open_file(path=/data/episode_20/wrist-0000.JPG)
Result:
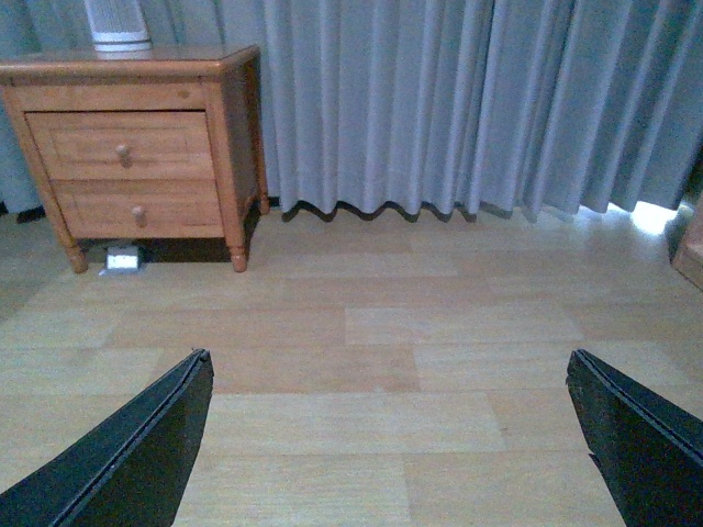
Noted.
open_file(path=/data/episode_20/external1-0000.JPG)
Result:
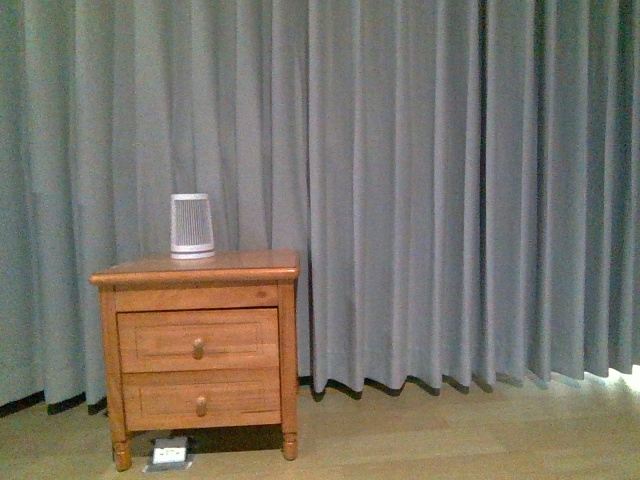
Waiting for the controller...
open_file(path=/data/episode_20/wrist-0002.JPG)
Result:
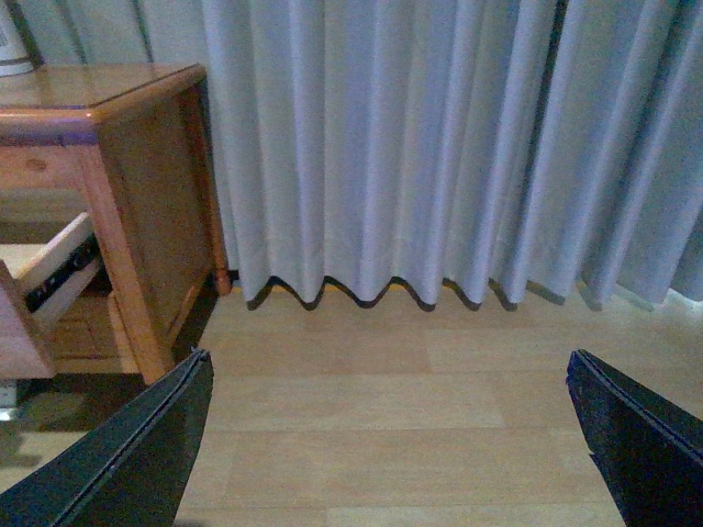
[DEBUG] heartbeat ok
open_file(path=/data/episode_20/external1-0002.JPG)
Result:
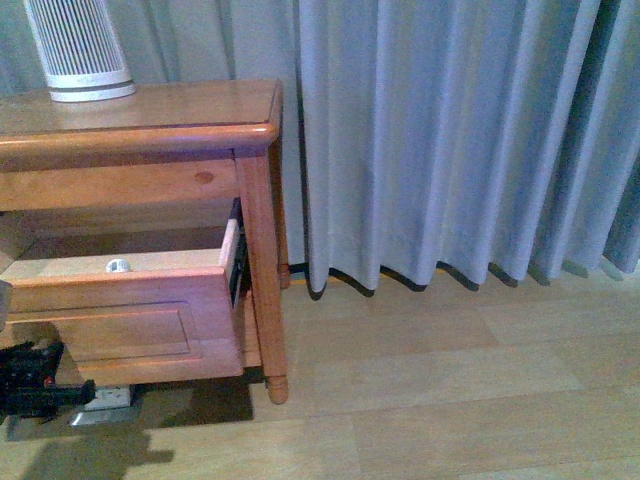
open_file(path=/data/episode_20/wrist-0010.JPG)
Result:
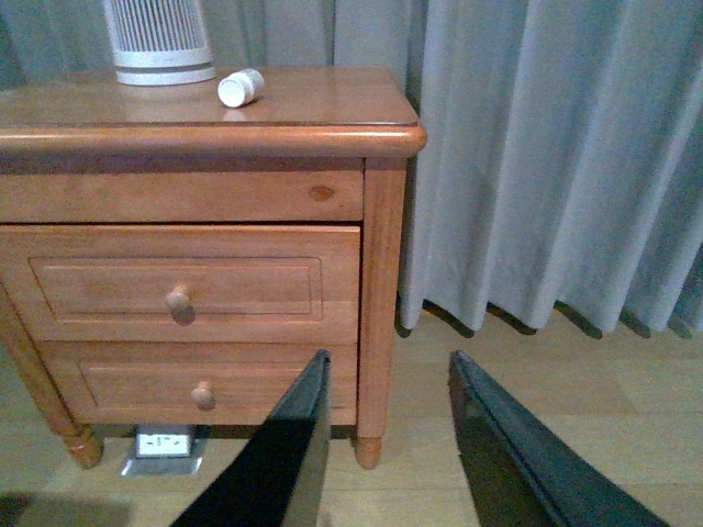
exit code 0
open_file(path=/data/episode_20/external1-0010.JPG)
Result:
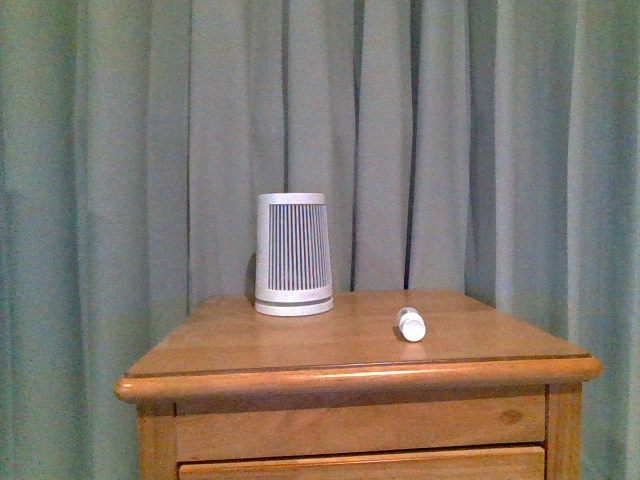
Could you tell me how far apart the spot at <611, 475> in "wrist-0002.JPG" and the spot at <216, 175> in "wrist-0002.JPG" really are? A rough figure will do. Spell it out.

Eight hundred sixty-three millimetres.

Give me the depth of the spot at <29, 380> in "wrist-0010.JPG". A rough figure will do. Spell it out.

Five hundred thirty millimetres.

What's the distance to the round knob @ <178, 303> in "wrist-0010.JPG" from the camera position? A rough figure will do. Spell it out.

Four hundred fifty-eight millimetres.

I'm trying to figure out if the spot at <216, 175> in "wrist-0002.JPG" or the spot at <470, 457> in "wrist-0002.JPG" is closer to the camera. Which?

The spot at <470, 457> in "wrist-0002.JPG".

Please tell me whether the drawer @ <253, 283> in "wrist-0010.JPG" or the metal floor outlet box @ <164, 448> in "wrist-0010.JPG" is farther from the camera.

The metal floor outlet box.

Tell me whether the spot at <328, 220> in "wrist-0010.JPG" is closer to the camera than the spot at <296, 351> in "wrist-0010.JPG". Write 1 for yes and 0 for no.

1

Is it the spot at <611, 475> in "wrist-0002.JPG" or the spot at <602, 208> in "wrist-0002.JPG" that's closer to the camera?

The spot at <611, 475> in "wrist-0002.JPG".

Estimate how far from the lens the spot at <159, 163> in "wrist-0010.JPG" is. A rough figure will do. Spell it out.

Three hundred ninety-four millimetres.

